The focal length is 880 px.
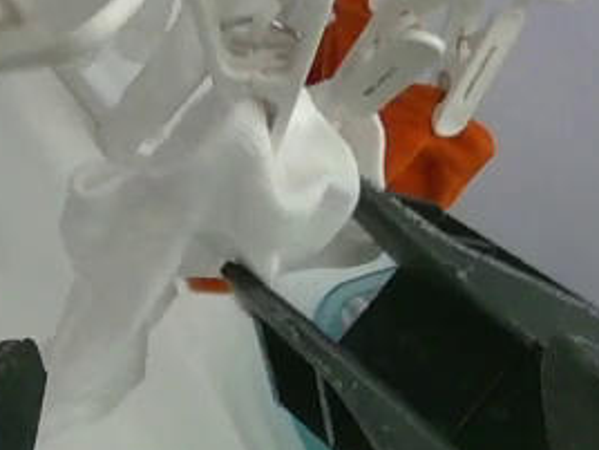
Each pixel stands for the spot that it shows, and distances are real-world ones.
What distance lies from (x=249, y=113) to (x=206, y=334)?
48.9 cm

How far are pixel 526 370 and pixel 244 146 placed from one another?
0.097m

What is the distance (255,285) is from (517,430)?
0.080 metres

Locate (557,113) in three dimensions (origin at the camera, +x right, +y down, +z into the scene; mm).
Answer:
(251, -109, 859)

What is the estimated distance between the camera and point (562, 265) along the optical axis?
88.6 centimetres

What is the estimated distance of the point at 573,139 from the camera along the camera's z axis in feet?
2.806

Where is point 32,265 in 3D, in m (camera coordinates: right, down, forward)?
(-0.185, 0.028, 0.599)

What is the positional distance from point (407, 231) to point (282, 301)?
1.44 inches

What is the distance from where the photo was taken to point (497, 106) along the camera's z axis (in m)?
0.892

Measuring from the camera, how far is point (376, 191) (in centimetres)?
23.0

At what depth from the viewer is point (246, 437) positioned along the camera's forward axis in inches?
25.29

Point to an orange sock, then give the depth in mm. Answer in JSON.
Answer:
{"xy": [416, 135], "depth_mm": 331}

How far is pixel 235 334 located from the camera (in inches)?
27.38

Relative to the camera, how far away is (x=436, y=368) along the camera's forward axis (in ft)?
0.782

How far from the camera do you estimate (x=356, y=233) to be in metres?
0.231
